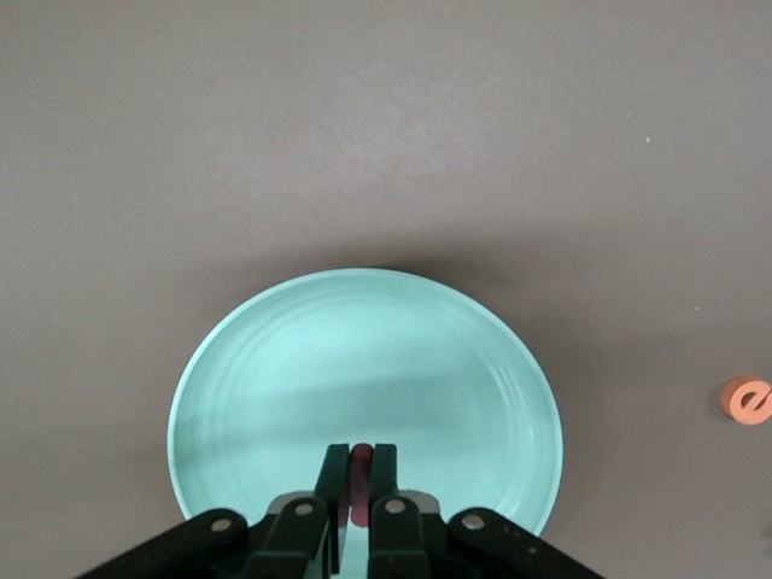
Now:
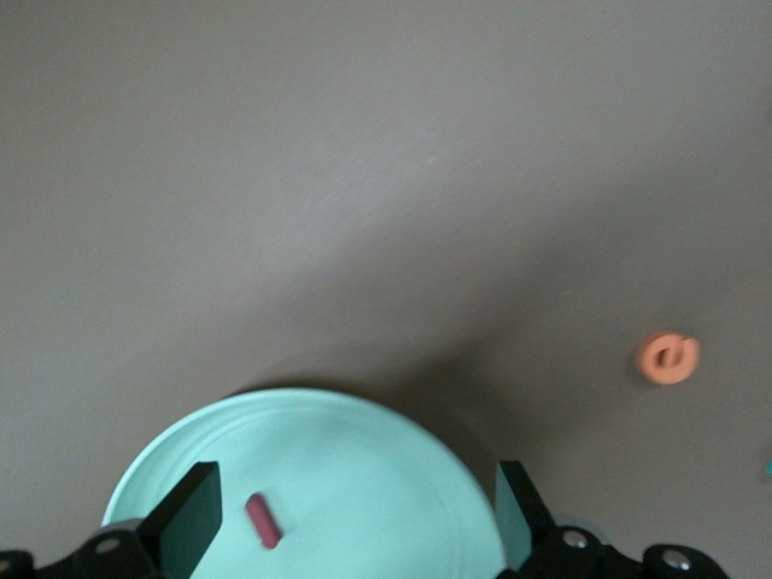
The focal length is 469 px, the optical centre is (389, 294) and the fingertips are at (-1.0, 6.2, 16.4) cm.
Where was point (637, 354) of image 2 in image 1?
[725, 387]
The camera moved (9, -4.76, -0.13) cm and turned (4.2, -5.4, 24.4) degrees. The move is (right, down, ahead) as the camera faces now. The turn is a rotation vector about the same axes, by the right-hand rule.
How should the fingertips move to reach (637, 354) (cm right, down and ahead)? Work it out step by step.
Same point in image 1: (725, 387)
Lens distortion: small
With the camera's turn undone = (725, 387) rotated by (-4.2, 5.4, -24.4) degrees = (815, 260)
Disparity in x = 815 - 637 = 178 px
Pixels from centre = 815 - 389 = 426 px
Depth = (focal length * move right - pixels from centre * move ahead) / disparity = (469 * 9 - 426 * (-0.13)) / 178 = (4221 - (-55.38)) / 178 = 4276.38 / 178 = 24.0 cm
Right of the camera = (x - centre x) * depth / focal length = (637 - 389) * 24.0 / 469 = 12.7 cm
Down from the camera = (y - centre y) * depth / focal length = (354 - 294) * 24.0 / 469 = 3.1 cm
From the fingertips = (right, down, depth) - fingertips = (12.7, 3.1, 24.0) - (-1.0, 6.2, 16.4) = (13.7, -3.1, 7.6) cm
If I closed now, would that point be between the fingertips? no
